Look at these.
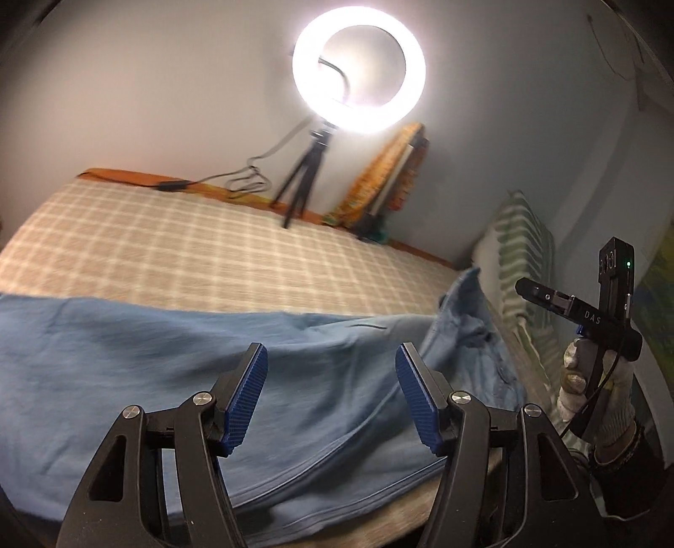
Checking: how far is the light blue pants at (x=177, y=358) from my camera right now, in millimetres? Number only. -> 201
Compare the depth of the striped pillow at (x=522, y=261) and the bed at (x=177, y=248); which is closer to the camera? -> bed
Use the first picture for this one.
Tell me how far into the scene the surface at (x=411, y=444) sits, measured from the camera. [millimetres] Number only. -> 236
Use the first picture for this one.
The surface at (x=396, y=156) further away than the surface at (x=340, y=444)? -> Yes
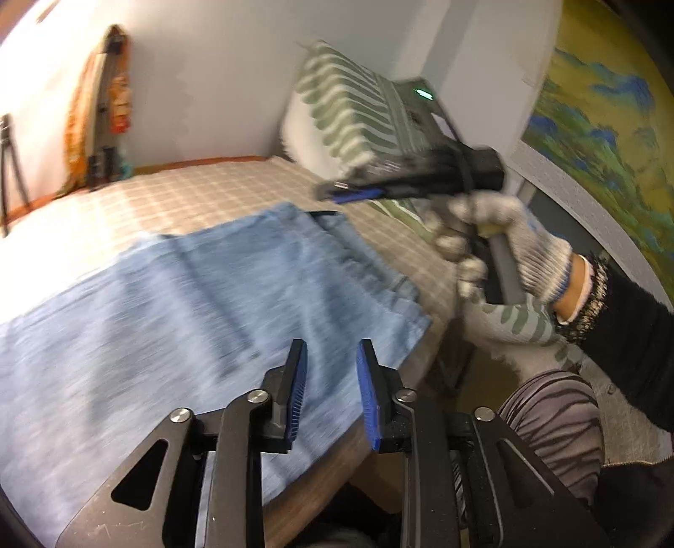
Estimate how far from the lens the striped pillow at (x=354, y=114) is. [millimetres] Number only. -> 595
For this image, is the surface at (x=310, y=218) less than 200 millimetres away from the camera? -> No
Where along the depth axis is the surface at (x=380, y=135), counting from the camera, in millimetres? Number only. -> 701
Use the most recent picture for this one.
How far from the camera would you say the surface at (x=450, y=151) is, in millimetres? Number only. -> 175
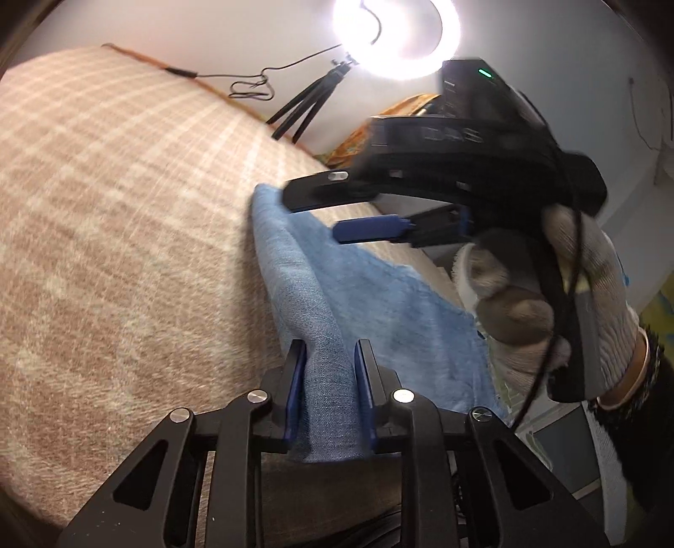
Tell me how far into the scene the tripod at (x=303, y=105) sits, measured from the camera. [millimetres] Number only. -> 381
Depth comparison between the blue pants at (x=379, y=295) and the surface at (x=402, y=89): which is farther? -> surface at (x=402, y=89)
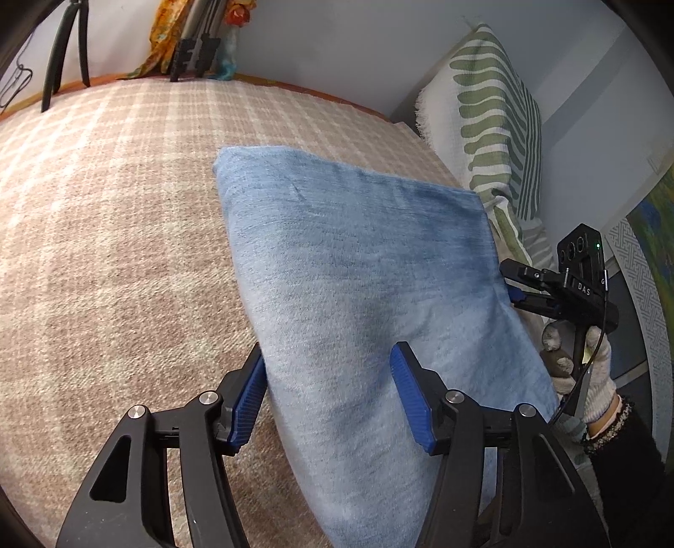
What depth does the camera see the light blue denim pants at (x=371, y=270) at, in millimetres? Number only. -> 151
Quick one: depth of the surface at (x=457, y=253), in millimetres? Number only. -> 207
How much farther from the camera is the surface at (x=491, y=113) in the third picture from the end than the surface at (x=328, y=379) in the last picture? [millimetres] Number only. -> 730
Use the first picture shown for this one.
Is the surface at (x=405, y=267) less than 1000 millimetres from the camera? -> Yes
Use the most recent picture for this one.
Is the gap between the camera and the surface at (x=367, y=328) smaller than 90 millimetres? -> No
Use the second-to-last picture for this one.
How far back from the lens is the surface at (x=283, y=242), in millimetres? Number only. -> 172
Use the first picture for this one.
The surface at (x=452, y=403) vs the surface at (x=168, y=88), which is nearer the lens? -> surface at (x=452, y=403)
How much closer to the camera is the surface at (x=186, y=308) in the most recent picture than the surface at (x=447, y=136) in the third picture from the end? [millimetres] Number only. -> 30
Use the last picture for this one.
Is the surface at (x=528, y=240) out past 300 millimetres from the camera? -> Yes
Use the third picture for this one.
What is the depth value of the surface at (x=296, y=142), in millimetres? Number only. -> 472
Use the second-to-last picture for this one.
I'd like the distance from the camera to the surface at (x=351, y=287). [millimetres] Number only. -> 247
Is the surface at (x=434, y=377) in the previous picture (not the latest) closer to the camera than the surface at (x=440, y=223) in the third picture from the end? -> No
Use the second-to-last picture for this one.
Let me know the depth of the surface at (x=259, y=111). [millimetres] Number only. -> 418
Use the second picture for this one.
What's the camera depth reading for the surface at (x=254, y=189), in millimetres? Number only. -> 469
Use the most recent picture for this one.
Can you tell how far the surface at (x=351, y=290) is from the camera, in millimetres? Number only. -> 136
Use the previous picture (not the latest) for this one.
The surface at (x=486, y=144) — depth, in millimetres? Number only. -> 71
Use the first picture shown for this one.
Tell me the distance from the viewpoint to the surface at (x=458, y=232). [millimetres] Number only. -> 817
